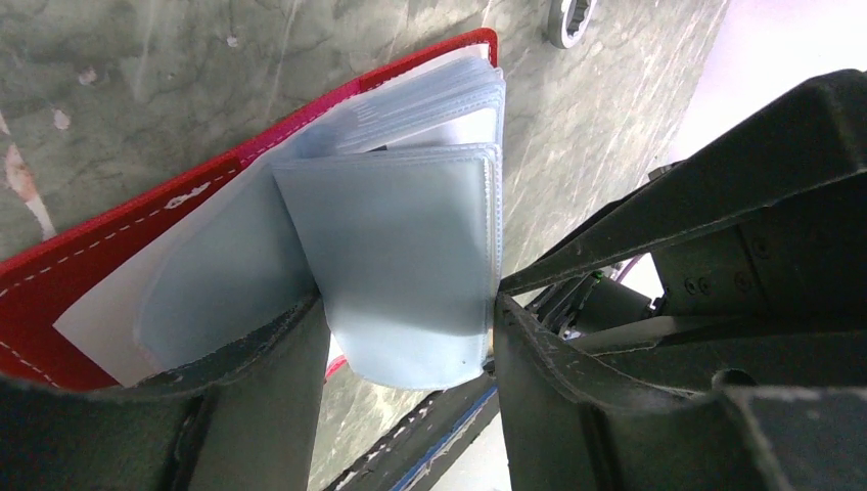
In a 1x2 grid whose cells are indexed by increasing x, which cell contains the red cover at (49, 275), column 1 or column 0?
Answer: column 0
Would you need to add to the red cover at (49, 275)'s x-coordinate to reach the centre's x?
Answer: yes
